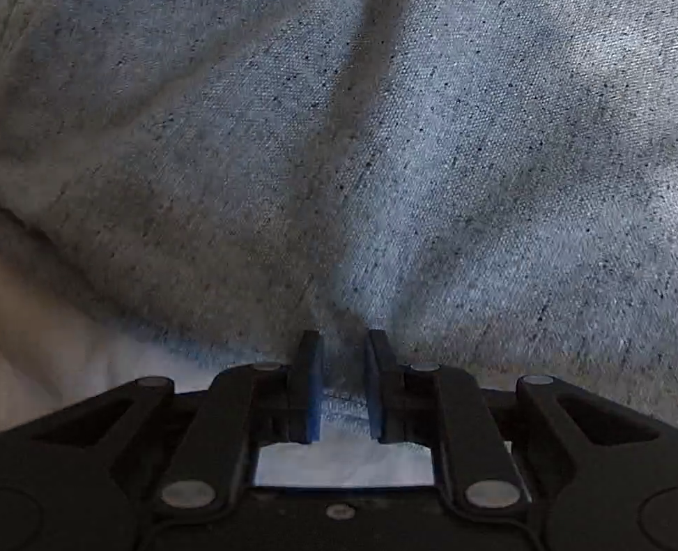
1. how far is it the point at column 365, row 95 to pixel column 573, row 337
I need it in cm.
9.1 centimetres.
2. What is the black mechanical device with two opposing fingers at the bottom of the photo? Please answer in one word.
Gripper
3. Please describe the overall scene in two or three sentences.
A speckled, blue-grey woven fabric with soft folds fills most of the view. A black two-fingered gripper extends from the bottom, with its fingertips at the lower edge of the fabric. A pale surface is visible beneath the fabric, and the lighting is rather dim.
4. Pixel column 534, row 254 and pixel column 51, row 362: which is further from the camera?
Pixel column 51, row 362.
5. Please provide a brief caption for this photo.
Robotic gripper at grey fabric edge
